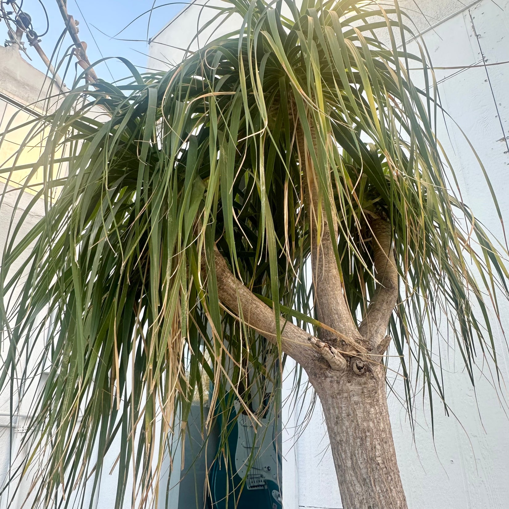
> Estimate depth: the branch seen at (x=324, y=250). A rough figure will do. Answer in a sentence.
The branch seen at (x=324, y=250) appears at a camera distance of 5ft.
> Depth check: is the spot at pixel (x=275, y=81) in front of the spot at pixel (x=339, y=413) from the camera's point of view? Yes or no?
No.
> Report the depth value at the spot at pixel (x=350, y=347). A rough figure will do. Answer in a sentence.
Judging by eye, the spot at pixel (x=350, y=347) is 5ft from the camera.
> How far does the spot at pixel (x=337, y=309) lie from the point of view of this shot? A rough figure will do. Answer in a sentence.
The distance from the camera to the spot at pixel (x=337, y=309) is 5ft.
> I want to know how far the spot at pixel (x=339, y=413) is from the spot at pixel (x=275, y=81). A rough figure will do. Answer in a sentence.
The spot at pixel (x=339, y=413) and the spot at pixel (x=275, y=81) are 3ft apart.
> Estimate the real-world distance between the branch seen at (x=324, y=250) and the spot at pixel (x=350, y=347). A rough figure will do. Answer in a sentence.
The direct distance between the branch seen at (x=324, y=250) and the spot at pixel (x=350, y=347) works out to 1ft.
